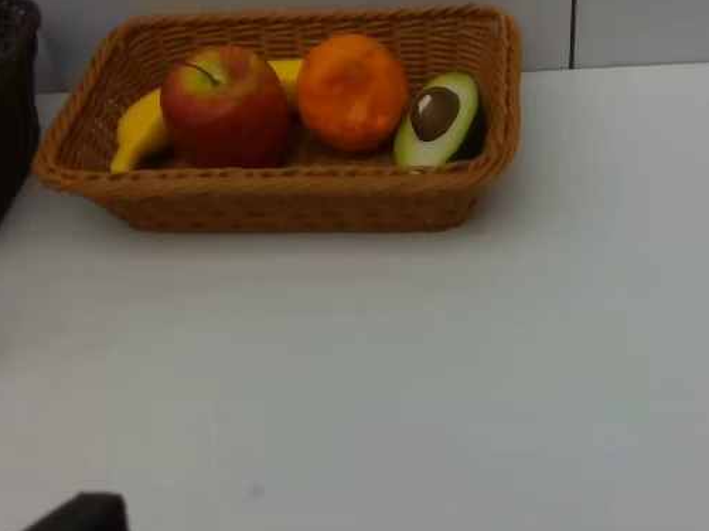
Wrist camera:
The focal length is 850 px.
What distance is there between the light orange-tan basket at pixel column 276, row 204 and the banana at pixel column 135, row 130? In millimetres, please. Just the number.
117

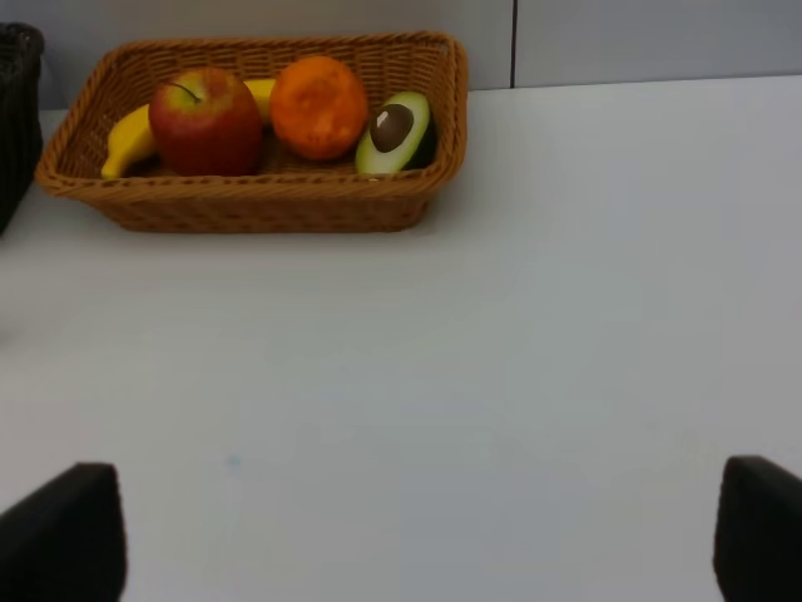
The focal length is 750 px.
What distance is there between the banana at pixel column 125, row 138 and the tan basket at pixel column 249, row 207? In millimetres, please. Just the number.
119

